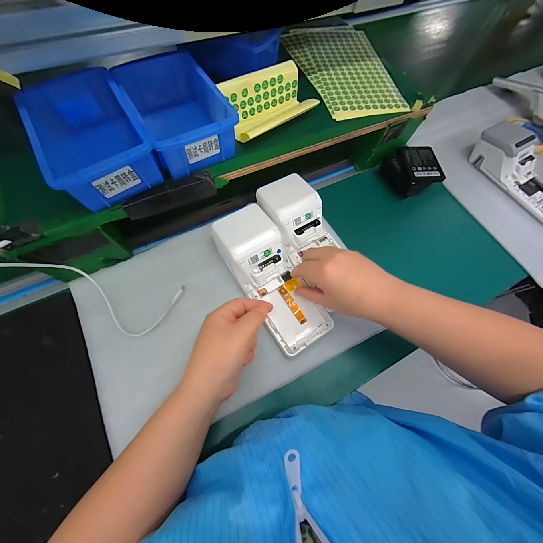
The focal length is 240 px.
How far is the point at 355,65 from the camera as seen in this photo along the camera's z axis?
0.404m

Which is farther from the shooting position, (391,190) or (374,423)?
(391,190)

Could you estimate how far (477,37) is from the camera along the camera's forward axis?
1.001m

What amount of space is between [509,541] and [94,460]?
0.343 meters

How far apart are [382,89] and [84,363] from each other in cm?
56.8

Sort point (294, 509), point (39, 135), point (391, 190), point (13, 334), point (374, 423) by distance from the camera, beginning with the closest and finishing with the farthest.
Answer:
1. point (294, 509)
2. point (374, 423)
3. point (39, 135)
4. point (13, 334)
5. point (391, 190)

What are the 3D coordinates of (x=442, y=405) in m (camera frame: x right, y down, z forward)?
(0.373, 0.293, 0.532)

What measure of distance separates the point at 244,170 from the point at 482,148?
46.5cm

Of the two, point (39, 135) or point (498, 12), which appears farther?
point (498, 12)

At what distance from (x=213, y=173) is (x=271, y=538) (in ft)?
1.063

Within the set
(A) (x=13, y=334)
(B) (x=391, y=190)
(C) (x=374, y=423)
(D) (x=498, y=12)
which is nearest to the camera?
(C) (x=374, y=423)

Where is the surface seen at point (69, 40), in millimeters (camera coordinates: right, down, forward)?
(-225, -258, 271)

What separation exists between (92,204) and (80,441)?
0.837 feet

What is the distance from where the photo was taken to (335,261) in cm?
26.2

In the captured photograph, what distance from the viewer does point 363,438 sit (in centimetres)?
19.6

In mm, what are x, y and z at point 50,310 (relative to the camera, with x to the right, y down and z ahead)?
(-288, 51, 316)

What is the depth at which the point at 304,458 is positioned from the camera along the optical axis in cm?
17.7

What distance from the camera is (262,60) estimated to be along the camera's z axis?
0.341m

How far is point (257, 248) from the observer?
31.6 cm

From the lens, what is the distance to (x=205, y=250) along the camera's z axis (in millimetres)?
370

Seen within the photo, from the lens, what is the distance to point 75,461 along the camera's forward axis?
0.257m

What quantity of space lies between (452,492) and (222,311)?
223 mm

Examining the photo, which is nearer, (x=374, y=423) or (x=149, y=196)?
(x=374, y=423)
